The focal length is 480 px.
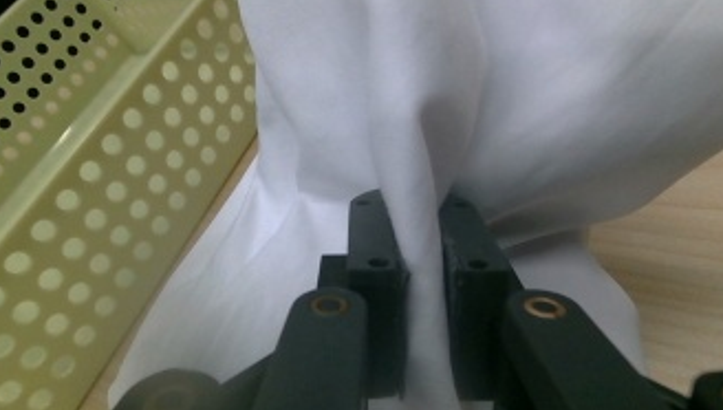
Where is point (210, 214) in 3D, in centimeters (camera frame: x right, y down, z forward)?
(-8.3, 0.5, 26.5)

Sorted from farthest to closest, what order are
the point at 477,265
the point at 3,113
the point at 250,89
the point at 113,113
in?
the point at 3,113, the point at 250,89, the point at 113,113, the point at 477,265

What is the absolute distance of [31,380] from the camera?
20.3 cm

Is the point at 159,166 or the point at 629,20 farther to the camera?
the point at 159,166

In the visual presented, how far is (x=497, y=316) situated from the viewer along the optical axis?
76 mm

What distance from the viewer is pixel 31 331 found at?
0.198 metres

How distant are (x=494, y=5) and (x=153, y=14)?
349 millimetres

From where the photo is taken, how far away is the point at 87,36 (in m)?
0.386

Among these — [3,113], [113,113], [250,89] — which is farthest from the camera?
[3,113]

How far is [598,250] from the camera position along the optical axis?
0.180 meters

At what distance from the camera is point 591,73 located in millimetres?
85

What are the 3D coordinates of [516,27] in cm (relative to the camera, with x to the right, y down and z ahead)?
(2.9, -3.3, 8.8)

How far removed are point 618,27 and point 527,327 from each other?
0.183ft

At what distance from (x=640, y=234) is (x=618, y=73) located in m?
0.115

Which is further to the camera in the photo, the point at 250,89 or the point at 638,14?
the point at 250,89

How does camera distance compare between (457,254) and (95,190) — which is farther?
(95,190)

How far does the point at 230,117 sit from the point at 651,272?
0.214 meters

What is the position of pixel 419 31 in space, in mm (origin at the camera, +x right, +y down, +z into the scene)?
(10, -30, 82)

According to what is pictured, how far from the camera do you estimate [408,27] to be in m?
0.082

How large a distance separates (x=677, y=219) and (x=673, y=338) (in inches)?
1.80

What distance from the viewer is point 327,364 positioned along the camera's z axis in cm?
5.8

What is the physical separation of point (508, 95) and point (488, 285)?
1.52 inches

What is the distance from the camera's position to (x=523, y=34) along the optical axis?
88 mm
